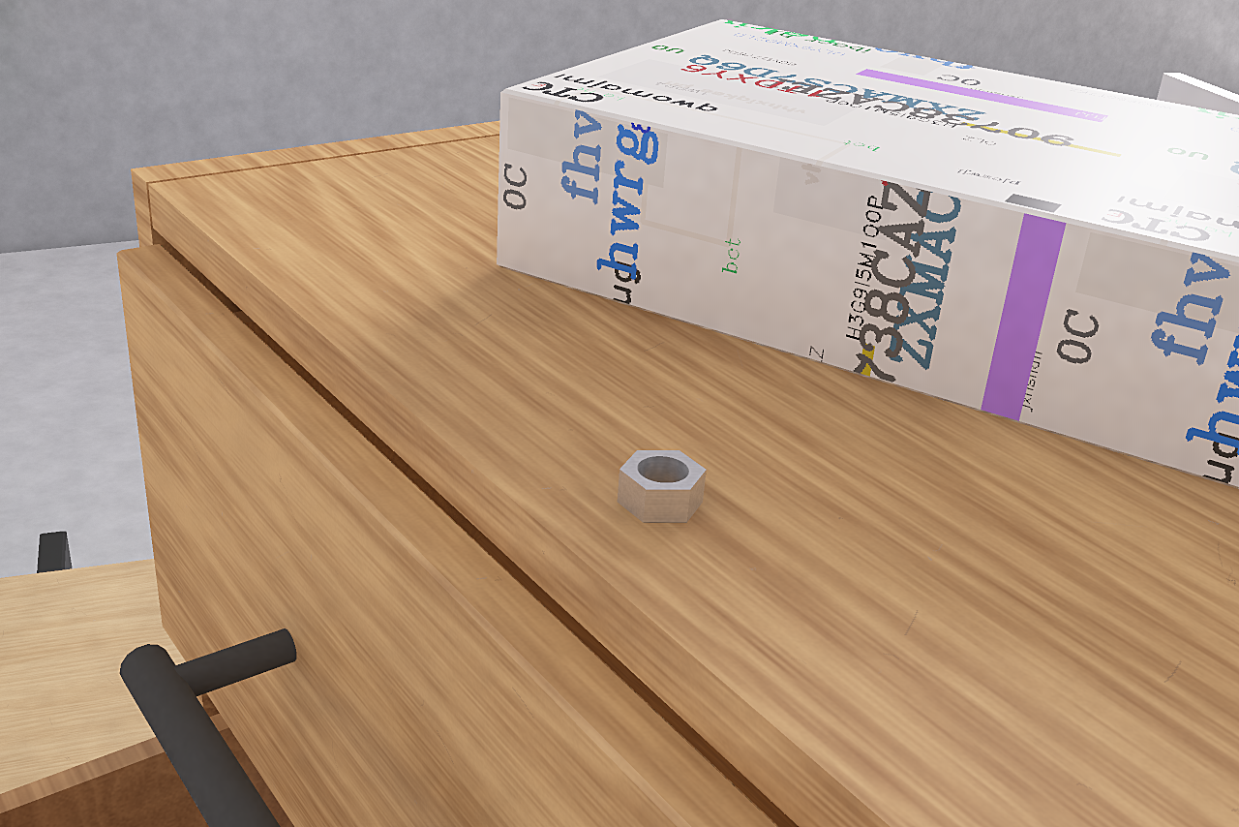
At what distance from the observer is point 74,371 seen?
297.7 centimetres

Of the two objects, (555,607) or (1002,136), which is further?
(555,607)

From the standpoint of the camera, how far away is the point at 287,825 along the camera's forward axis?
1.497 feet

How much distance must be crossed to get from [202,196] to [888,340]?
18.5cm

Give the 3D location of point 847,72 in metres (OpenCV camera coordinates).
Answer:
(0.057, -0.085, 0.329)

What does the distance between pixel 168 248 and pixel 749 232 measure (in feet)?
0.57

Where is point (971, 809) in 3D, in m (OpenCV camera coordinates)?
(0.044, 0.050, 0.166)

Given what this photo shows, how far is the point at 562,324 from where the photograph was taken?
287mm

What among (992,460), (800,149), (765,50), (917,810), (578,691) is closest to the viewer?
(917,810)

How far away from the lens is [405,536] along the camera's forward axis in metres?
0.24

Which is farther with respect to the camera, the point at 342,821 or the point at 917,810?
the point at 342,821

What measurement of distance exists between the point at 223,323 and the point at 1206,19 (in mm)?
5586

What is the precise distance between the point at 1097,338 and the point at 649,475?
89 millimetres

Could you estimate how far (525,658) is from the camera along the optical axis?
8.22 inches

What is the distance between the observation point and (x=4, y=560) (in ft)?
7.66

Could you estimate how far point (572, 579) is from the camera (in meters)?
0.21

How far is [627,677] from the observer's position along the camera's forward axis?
1.294 feet
